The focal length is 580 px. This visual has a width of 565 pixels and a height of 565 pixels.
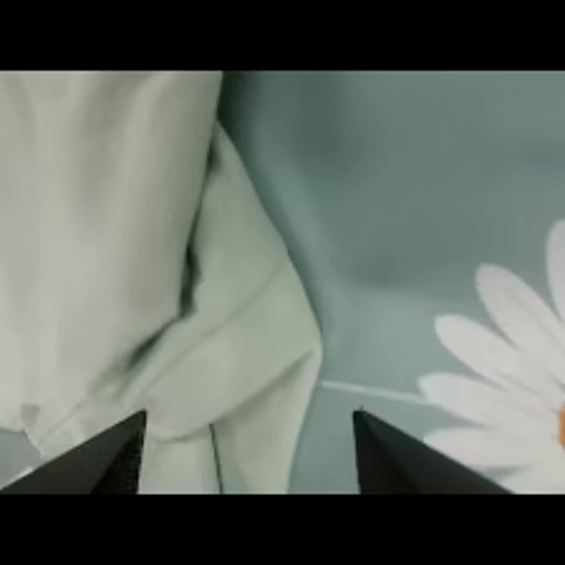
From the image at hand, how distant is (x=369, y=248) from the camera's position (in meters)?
0.188

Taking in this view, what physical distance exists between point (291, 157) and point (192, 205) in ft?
0.143

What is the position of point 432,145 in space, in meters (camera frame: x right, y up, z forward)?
(0.054, 0.049, 0.167)

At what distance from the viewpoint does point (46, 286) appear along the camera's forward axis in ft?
0.888

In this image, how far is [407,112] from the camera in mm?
167

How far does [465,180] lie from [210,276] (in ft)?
0.328

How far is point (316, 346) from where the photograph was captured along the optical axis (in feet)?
0.695

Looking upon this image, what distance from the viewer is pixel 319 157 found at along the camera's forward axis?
18.5cm

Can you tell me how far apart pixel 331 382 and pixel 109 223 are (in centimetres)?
10.9

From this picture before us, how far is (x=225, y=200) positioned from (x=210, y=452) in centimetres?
11.6

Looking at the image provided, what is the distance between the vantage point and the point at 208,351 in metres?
0.238

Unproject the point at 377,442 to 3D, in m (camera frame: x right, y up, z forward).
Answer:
(0.039, -0.038, 0.170)

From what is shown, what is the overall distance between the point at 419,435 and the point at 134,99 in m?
0.156

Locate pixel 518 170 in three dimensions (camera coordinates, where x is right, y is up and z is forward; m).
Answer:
(0.074, 0.040, 0.158)

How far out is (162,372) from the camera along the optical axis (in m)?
0.251

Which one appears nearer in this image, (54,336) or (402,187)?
(402,187)

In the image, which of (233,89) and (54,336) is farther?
(54,336)

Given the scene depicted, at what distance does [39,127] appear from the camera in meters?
0.236

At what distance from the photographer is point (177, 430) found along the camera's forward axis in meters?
0.259

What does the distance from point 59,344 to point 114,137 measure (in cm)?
10.6

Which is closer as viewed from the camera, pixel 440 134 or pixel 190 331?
pixel 440 134
